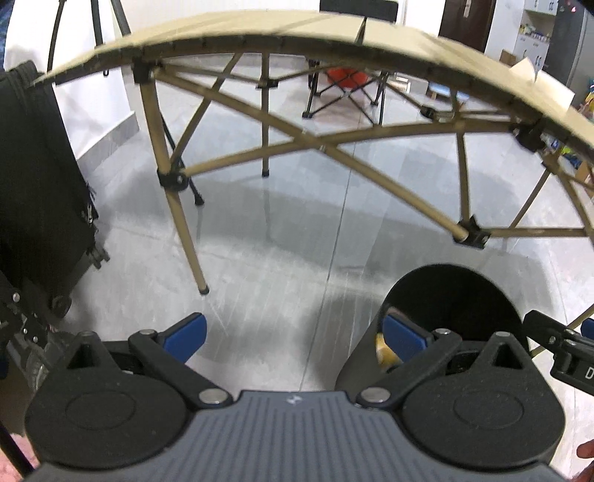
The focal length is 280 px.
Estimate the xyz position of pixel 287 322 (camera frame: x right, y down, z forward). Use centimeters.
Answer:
(-1.7, 14.6, 53.1)

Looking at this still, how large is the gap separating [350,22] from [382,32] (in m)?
0.09

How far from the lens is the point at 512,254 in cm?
67.2

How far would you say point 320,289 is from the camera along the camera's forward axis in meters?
0.58

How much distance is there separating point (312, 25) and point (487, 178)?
1070 mm

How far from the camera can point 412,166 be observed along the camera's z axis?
0.90m

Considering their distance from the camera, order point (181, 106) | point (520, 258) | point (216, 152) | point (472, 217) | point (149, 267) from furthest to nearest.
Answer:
point (181, 106), point (216, 152), point (520, 258), point (149, 267), point (472, 217)

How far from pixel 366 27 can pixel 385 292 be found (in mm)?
507

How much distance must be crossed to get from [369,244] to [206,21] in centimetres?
58.0

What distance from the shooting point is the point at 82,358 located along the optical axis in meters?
0.07

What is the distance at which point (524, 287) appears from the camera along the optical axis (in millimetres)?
595

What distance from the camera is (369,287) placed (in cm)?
58.8

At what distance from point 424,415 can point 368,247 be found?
24.85 inches

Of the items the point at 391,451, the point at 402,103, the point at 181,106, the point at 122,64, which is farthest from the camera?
the point at 402,103

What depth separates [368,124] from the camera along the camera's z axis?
1087mm

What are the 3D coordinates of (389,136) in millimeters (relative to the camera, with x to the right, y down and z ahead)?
(87, -103, 231)

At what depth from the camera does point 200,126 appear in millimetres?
1011

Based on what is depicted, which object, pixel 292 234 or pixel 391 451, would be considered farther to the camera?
pixel 292 234

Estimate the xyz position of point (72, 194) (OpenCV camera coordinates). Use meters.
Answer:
(-0.467, -0.113, 0.431)

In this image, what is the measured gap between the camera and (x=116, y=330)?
48.4 cm

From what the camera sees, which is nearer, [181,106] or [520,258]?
[520,258]

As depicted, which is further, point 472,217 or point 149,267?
point 149,267

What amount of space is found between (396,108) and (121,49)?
1.40m
